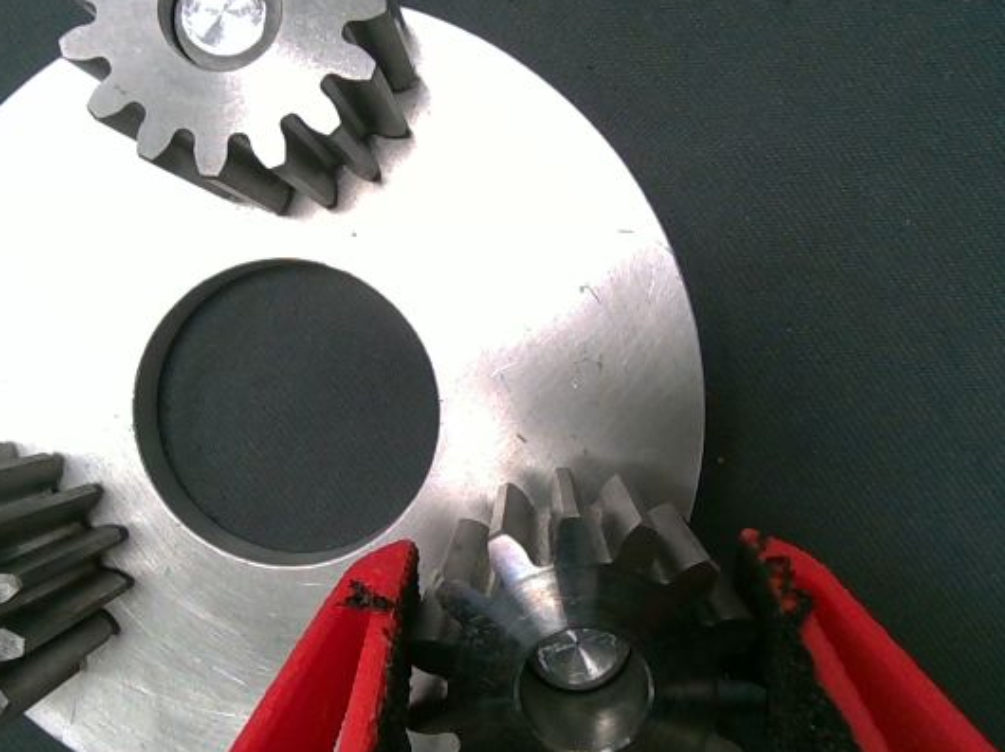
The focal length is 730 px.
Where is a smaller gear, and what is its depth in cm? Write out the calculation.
Location: (581, 627)
Endpoints: (414, 650), (744, 650)
Size in the image = 744 - 414 = 330 px
Physical size ≈ 3.8 cm
Distance from the camera = focal length * physical size / size in the image = 730 * 3.8 / 330 = 8.4 cm
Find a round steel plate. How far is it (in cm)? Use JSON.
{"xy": [511, 235], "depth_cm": 11.9}
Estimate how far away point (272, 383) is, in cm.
12.6
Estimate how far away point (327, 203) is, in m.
0.115
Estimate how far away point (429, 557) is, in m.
0.122
